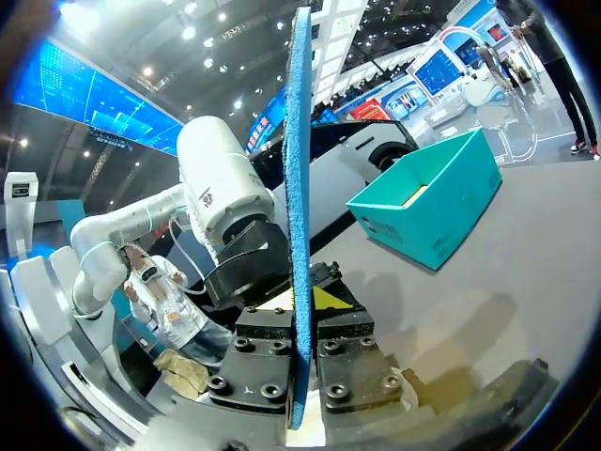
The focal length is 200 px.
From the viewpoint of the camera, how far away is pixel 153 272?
3.696 feet

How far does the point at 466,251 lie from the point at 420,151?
0.387 meters

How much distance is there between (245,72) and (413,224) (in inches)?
267.61

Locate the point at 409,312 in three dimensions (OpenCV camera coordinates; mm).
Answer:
(170, 155, 263)

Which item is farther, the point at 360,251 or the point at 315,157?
the point at 315,157

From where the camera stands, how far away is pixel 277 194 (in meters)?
2.521

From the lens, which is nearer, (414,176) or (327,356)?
(327,356)

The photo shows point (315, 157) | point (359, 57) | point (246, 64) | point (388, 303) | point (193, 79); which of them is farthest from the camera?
point (359, 57)

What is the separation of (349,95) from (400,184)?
7.320m

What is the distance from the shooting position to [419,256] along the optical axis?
0.329m

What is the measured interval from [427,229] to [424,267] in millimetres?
94

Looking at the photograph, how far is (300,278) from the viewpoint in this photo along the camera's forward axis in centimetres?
7.3

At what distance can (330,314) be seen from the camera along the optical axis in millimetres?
82

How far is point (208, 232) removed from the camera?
205mm

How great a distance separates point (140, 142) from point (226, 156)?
21.489 ft

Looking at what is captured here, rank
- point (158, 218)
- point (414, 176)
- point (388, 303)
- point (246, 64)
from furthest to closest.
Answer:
point (246, 64), point (414, 176), point (158, 218), point (388, 303)

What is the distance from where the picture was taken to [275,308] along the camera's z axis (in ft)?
0.281

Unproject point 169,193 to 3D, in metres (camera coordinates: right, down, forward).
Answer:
(-0.467, -0.081, 0.570)

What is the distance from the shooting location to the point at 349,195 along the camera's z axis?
8.586 ft

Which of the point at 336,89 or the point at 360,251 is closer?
the point at 360,251

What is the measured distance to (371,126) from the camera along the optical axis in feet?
8.282

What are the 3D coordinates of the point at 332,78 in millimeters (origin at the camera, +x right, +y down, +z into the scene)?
(1058, -5224, 6183)

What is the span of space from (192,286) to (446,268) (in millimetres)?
3015
